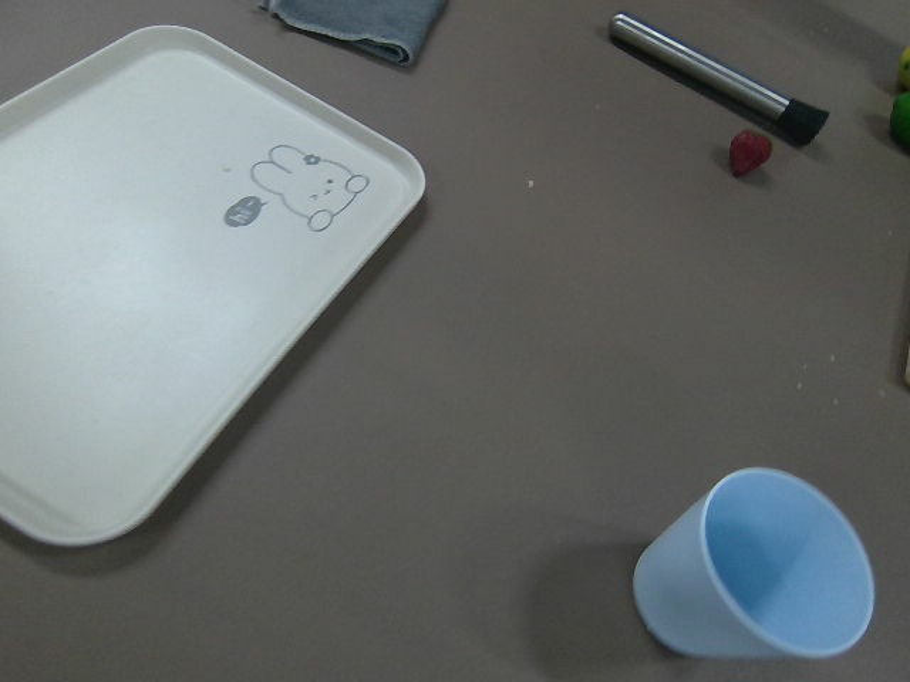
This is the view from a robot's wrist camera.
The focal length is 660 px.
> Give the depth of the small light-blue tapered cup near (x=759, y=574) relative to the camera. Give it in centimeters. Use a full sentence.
From the viewpoint of this photo, the small light-blue tapered cup near (x=759, y=574) is 31.8 centimeters away.
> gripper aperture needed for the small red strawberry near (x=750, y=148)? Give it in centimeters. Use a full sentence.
A grasp on the small red strawberry near (x=750, y=148) requires a jaw opening of about 3.0 centimeters.
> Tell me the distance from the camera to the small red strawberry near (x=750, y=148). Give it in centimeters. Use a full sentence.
In camera coordinates, the small red strawberry near (x=750, y=148) has a depth of 52.3 centimeters.
